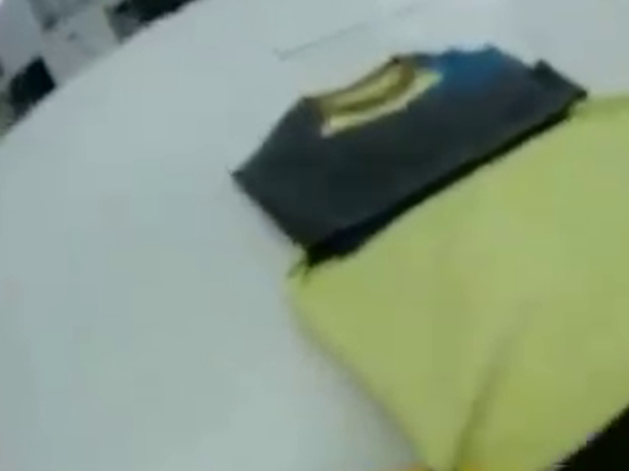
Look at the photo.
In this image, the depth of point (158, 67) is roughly 71.3 centimetres.
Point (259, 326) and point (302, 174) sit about 13.7 centimetres from each other.
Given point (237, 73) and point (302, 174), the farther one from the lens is point (237, 73).
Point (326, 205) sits 33.0 centimetres from the camera.
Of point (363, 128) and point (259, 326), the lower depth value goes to point (259, 326).
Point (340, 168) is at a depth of 35.7 centimetres.
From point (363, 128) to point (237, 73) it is 27.7 centimetres.
